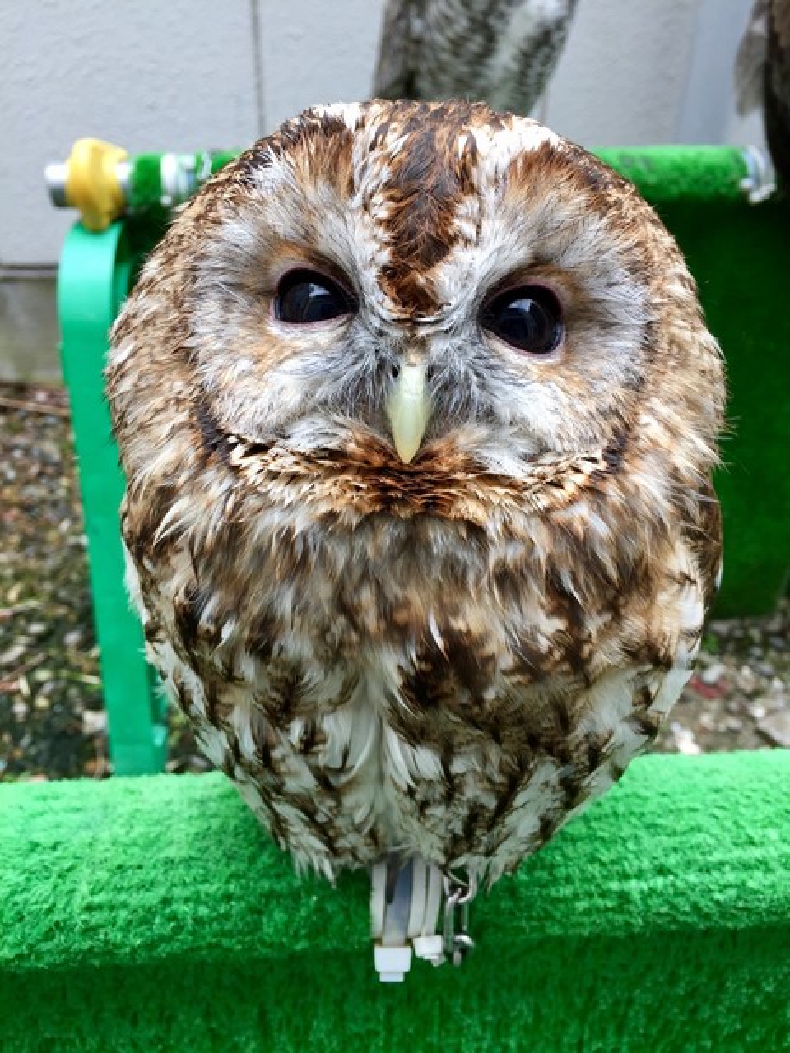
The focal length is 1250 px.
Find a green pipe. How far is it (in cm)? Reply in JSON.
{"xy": [195, 170], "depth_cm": 65.1}
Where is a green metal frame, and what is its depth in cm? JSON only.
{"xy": [102, 484], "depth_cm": 70.4}
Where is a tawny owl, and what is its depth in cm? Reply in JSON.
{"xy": [418, 484], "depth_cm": 39.6}
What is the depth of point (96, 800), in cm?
53.6
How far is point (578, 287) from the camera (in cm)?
39.0
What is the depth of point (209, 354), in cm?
40.8
